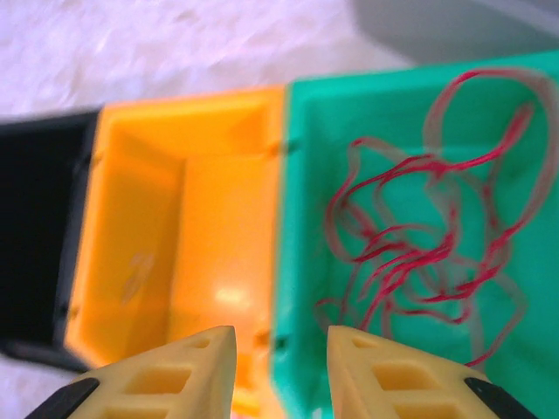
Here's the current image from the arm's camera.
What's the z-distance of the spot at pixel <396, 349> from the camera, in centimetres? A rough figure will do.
Depth: 7 centimetres.
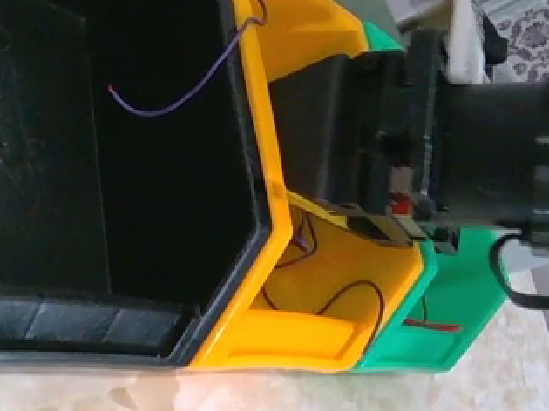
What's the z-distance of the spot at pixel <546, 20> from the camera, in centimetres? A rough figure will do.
Depth: 85 centimetres.
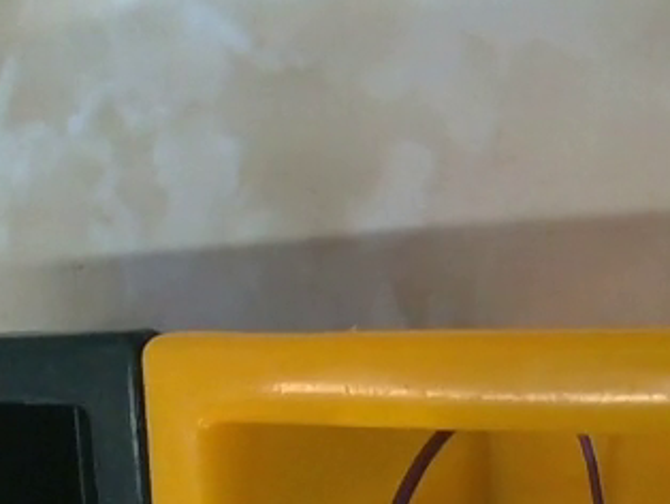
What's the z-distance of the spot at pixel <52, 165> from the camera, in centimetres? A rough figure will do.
Depth: 24 centimetres.
